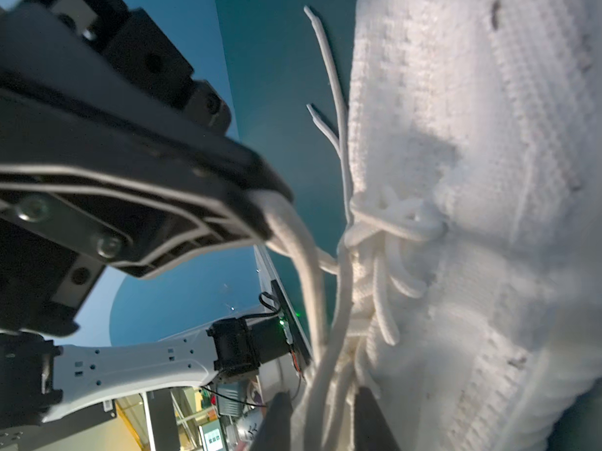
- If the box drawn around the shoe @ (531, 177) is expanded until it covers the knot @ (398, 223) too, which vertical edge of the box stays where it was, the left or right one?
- Right.
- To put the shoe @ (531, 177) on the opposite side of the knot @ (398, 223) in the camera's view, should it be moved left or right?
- Left.
